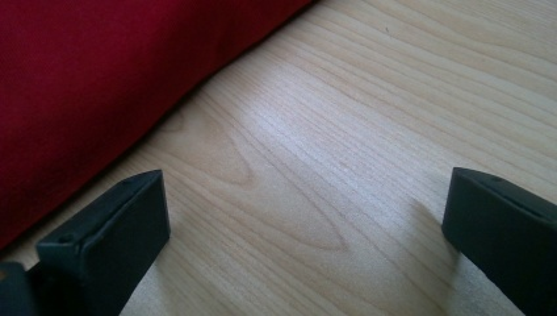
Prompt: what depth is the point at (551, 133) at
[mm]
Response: It's roughly 115 millimetres from the lens.

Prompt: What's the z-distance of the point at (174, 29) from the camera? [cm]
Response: The point at (174, 29) sits about 10 centimetres away.

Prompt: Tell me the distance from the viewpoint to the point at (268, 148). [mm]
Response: It's roughly 111 millimetres from the lens.

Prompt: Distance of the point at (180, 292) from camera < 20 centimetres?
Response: Yes

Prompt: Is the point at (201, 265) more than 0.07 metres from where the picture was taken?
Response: Yes

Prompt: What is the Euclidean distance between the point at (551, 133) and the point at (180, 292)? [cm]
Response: approx 15 centimetres

